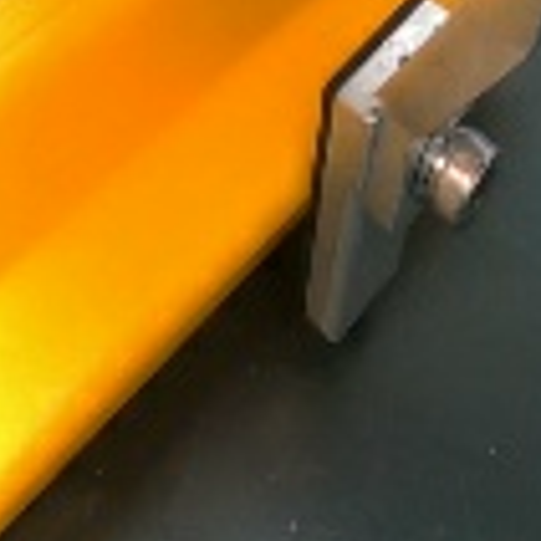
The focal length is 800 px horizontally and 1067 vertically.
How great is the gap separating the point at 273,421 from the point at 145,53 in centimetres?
5.1

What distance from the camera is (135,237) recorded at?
127mm

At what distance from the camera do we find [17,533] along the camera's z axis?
0.405 feet

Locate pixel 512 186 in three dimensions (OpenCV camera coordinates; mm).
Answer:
(48, -13, 166)

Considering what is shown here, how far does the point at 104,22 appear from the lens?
0.418 feet

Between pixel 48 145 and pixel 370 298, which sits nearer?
pixel 48 145

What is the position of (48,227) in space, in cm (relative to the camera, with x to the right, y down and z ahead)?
(-3.5, -0.5, 12.3)

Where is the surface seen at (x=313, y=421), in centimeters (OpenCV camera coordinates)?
(0.7, 2.0, 13.9)

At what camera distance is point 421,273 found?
15.4cm

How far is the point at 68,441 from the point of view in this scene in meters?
0.12

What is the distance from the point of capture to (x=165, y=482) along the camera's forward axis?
0.13 m

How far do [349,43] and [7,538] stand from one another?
0.09m

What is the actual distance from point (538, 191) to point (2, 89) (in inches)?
4.16

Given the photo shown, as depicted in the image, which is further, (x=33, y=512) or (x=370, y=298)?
(x=370, y=298)

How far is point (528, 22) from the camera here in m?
0.11

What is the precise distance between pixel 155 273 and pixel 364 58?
40mm

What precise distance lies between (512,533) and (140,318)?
67mm

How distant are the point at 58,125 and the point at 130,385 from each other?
0.03 m

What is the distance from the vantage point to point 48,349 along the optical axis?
0.12 metres

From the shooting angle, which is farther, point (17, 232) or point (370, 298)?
point (370, 298)

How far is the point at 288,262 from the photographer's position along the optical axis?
0.499ft
